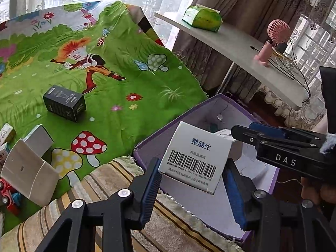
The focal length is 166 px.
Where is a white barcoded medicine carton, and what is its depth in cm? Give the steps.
Position in the image: (195, 156)
Edge pixels: (169, 143), (224, 166)
Size in the image = sqrt((224 - 169)^2 + (166 - 143)^2) = 60 px
True size: about 3.8 cm
Depth = focal length * true size / size in the image = 166 * 3.8 / 60 = 10.5 cm
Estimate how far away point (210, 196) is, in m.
0.32
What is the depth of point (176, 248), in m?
0.12
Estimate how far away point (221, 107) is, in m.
0.48
